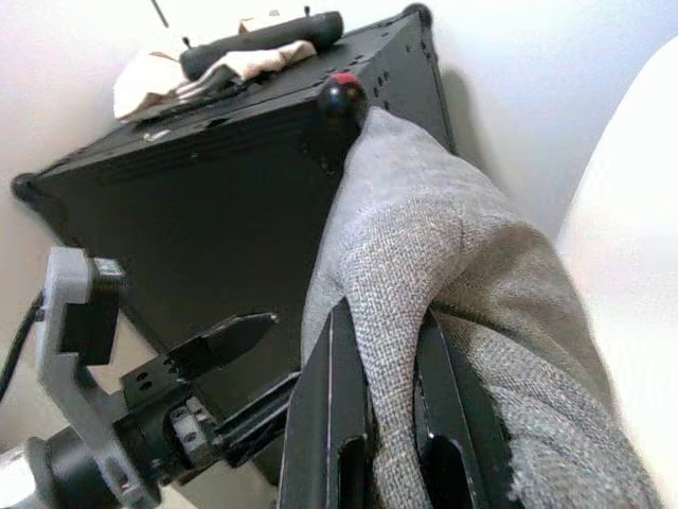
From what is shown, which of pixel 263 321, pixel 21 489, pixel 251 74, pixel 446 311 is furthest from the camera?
pixel 251 74

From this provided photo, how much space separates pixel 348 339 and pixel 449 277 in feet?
0.10

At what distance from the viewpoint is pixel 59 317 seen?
6.23 inches

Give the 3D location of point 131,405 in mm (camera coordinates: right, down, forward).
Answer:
(-98, 73, 201)

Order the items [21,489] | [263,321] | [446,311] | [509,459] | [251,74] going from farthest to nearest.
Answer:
1. [251,74]
2. [263,321]
3. [21,489]
4. [446,311]
5. [509,459]

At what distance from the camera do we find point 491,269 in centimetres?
10.7

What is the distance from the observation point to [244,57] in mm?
454

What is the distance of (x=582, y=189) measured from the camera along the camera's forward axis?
0.45 m

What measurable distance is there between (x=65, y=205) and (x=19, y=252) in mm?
88

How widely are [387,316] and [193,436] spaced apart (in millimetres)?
153

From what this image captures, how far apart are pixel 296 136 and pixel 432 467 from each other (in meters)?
0.28

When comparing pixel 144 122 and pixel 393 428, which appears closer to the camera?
pixel 393 428

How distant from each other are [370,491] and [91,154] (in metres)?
0.51

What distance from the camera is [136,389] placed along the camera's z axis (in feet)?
0.69

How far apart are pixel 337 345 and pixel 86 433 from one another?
151 millimetres

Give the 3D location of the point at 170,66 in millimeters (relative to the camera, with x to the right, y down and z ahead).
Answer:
(-212, -230, 536)

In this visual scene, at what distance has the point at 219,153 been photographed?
35.6 centimetres

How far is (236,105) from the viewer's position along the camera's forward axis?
1.265 ft

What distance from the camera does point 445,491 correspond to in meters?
0.07

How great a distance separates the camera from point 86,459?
18.6 centimetres

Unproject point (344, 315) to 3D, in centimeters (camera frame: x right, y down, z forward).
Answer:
(0.1, 1.3, 8.5)

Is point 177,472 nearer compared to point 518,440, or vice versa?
point 518,440
